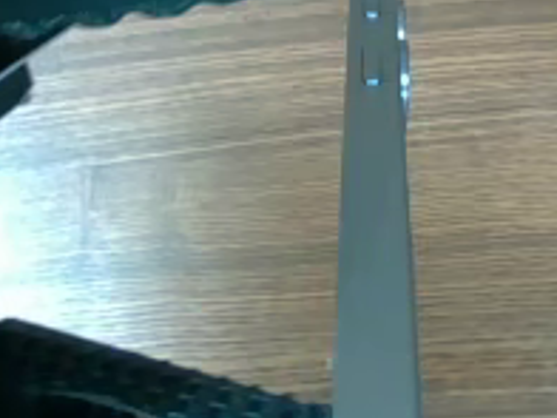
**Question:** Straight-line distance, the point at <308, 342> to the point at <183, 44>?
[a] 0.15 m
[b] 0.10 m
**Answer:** [a] 0.15 m

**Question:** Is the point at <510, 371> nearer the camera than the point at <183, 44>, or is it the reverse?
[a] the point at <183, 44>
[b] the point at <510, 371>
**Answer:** [b] the point at <510, 371>

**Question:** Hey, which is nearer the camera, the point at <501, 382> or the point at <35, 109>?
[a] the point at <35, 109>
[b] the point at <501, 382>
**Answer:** [b] the point at <501, 382>

